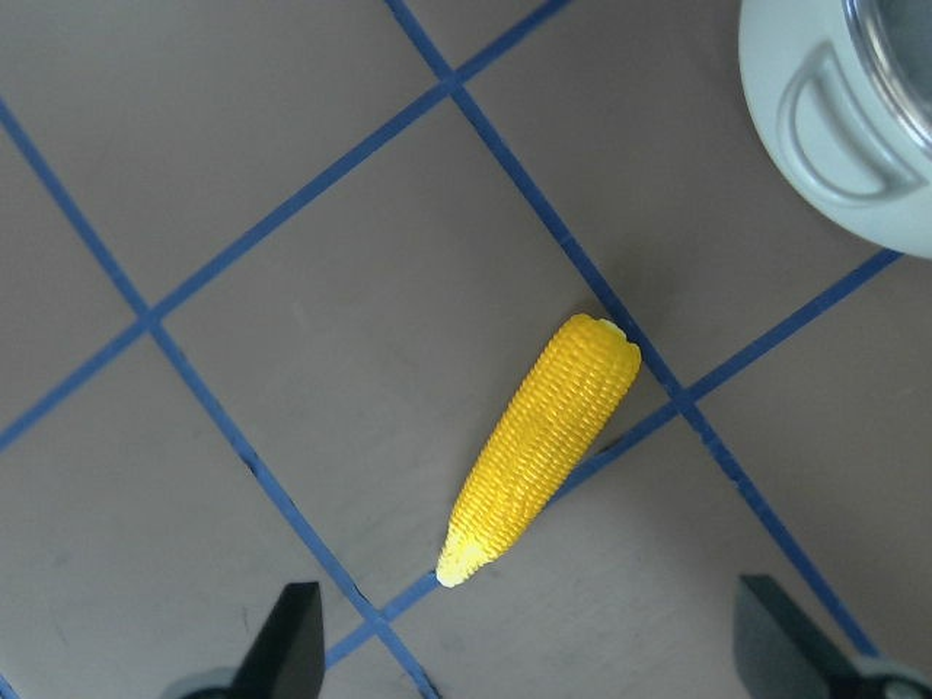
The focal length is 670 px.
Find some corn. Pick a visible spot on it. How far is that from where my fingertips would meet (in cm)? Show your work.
Where the fingertips would meet: at (521, 593), depth ~ 16.0 cm
Corn: at (584, 372), depth ~ 36.9 cm
Forward = object depth - fingertip depth = 36.9 - 16.0 = 20.9 cm
Right of the fingertips ~ 5.0 cm
Down from the fingertips ~ -4.5 cm
Total distance = sqrt(forward**2 + right**2 + down**2) = sqrt(20.9**2 + 5.0**2 + (-4.5)**2) = 22.0 cm
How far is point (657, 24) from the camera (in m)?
0.396
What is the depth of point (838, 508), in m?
0.410
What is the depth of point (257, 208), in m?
0.419
